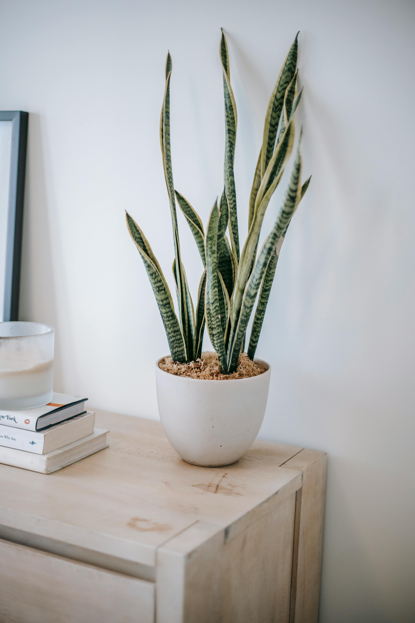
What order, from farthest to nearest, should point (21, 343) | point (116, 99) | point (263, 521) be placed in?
point (116, 99), point (21, 343), point (263, 521)

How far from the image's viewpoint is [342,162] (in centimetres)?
79

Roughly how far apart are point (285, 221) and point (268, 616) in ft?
1.99

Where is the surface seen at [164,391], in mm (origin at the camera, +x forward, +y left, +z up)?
(730, 71, -133)

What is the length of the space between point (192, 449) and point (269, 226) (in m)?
0.44

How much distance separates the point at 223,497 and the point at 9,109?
1.07m

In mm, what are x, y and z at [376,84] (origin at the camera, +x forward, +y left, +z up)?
(752, -289, 388)

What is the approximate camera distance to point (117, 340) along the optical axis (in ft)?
3.45

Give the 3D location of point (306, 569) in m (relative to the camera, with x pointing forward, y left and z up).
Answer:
(0.79, -0.18, -0.46)

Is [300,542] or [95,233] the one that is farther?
[95,233]

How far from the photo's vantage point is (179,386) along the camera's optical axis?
2.32 ft

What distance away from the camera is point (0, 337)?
77cm

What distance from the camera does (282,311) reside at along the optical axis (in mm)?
869

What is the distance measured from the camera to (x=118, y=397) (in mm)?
1061

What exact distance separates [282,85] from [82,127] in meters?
0.50

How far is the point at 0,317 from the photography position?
1.12 metres

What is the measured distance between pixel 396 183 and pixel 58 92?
81 centimetres

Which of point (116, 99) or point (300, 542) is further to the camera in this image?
point (116, 99)

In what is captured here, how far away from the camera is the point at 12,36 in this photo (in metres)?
1.11

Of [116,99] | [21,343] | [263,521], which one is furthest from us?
[116,99]

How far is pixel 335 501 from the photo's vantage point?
33.1 inches

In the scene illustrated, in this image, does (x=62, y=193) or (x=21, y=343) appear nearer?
(x=21, y=343)

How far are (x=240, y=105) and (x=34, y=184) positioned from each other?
568 mm
